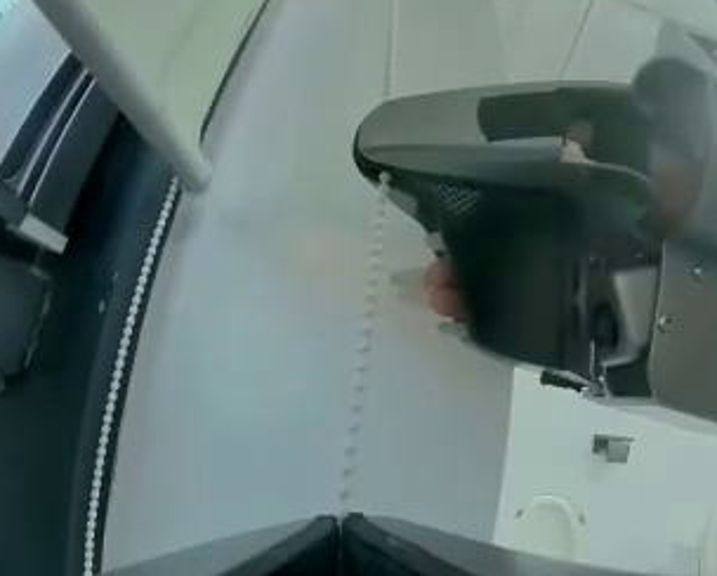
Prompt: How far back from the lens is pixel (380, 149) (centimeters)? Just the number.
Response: 13.0

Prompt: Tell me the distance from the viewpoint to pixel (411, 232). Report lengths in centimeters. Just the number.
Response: 21.8

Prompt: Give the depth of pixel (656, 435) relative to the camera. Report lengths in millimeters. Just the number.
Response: 1443

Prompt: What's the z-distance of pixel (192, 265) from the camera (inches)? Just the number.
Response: 8.7

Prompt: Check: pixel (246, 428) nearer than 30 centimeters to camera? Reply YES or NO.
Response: YES

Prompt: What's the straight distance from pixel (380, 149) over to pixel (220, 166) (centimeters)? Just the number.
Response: 16.5

